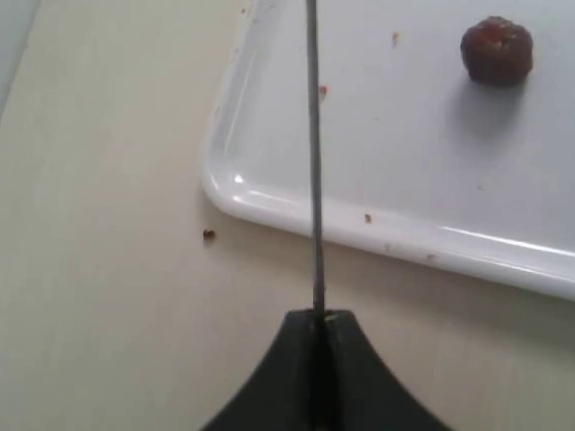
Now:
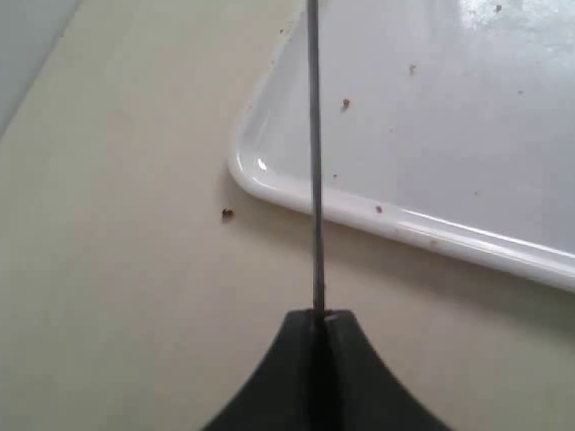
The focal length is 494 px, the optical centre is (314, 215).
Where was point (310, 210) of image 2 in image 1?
[293, 227]
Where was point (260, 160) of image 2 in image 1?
[235, 173]
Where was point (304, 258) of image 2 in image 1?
[292, 278]
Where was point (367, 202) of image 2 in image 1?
[355, 211]
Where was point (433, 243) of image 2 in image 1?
[430, 256]
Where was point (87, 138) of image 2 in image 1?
[60, 162]
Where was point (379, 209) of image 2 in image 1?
[368, 219]
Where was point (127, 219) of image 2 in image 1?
[109, 249]
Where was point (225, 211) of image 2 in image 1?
[206, 233]
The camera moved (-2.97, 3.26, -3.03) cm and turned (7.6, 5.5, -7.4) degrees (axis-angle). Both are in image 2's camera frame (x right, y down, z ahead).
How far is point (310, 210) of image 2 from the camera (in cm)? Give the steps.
In image 1: (293, 227)
Lens distortion: small
With the camera's turn undone = (293, 227) rotated by (-7.6, -5.5, 7.4) degrees = (239, 287)
Parallax in y = 287 - 210 = 77 px
Pixels from centre = 287 - 215 = 72 px
Depth = (focal length · move down - pixels from centre · move ahead) / parallax = (494 · 3.26 - 72 · (-3.03)) / 77 = (1610.44 - (-218.16)) / 77 = 1828.6 / 77 = 23.7 cm
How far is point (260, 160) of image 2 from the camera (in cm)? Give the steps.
In image 1: (235, 173)
Lens distortion: small
With the camera's turn undone = (235, 173) rotated by (-7.6, -5.5, 7.4) degrees = (188, 225)
Parallax in x = 188 - 260 = -72 px
Pixels from centre = 188 - 314 = -126 px
Depth = (focal length · move right - pixels from centre · move ahead) / parallax = (494 · (-2.97) - (-126) · (-3.03)) / (-72) = (-1467.18 - 381.78) / (-72) = -1848.96 / (-72) = 25.7 cm
